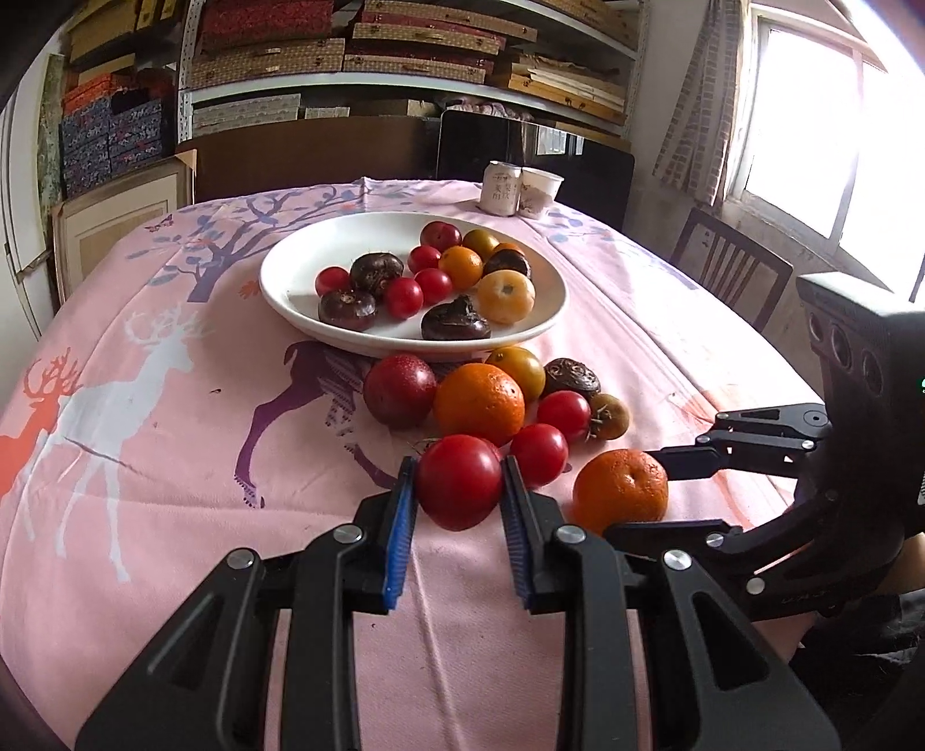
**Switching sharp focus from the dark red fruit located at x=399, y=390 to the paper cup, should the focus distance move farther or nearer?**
farther

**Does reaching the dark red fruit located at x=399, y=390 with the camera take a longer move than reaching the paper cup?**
no

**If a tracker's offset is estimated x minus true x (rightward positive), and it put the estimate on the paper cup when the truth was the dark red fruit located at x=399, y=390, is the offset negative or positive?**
positive

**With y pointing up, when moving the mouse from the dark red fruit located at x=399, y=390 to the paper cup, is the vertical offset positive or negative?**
positive

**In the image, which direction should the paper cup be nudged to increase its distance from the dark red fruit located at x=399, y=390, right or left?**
right

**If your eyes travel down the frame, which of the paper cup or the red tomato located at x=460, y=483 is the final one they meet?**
the red tomato

